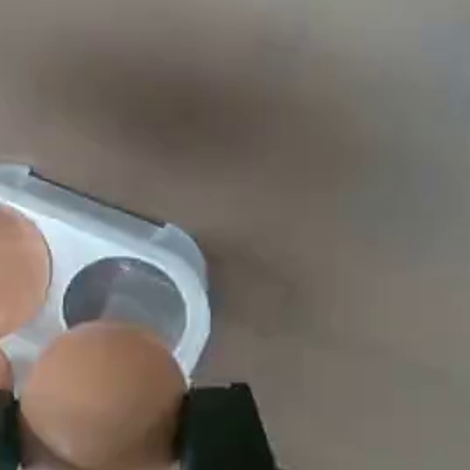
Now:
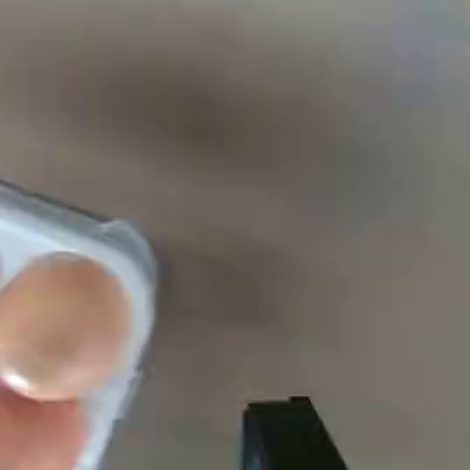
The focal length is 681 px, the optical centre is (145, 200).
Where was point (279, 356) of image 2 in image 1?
[325, 365]
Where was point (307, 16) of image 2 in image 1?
[373, 24]
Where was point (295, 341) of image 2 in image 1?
[342, 349]
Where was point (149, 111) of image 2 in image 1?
[207, 114]
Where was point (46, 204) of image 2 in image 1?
[98, 205]
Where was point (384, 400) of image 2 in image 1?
[428, 411]
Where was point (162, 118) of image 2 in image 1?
[219, 122]
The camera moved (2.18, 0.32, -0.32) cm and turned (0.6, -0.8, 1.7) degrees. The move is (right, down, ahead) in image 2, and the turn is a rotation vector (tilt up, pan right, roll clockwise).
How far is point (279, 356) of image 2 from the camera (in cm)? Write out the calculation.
Same point in image 1: (325, 365)
Lens distortion: small
Without the rotation = (325, 365) rotated by (-0.6, 0.8, -1.7) degrees = (341, 368)
Disparity in x = 341 - 279 = 62 px
Pixels from centre = 341 - 145 = 196 px
Depth = (focal length * move right - pixels from centre * move ahead) / disparity = (681 * 2.18 - 196 * (-0.32)) / 62 = (1484.58 - (-62.72)) / 62 = 1547.3 / 62 = 25.0 cm
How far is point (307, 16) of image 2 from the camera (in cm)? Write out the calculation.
Same point in image 1: (373, 24)
Lens distortion: small
Without the rotation = (373, 24) rotated by (-0.6, 0.8, -1.7) degrees = (378, 24)
Disparity in x = 378 - 307 = 71 px
Pixels from centre = 378 - 145 = 233 px
Depth = (focal length * move right - pixels from centre * move ahead) / disparity = (681 * 2.18 - 233 * (-0.32)) / 71 = (1484.58 - (-74.56)) / 71 = 1559.14 / 71 = 22.0 cm
